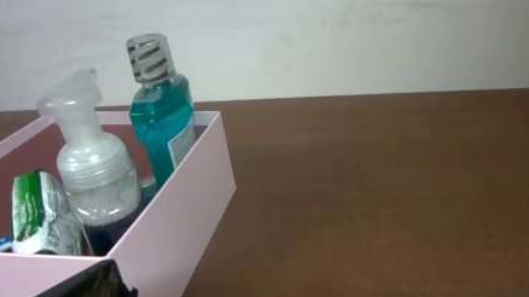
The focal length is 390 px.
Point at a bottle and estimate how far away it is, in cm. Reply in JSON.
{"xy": [162, 104], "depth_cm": 31.2}
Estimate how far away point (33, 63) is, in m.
0.64
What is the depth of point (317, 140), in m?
0.50
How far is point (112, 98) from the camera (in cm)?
66.3
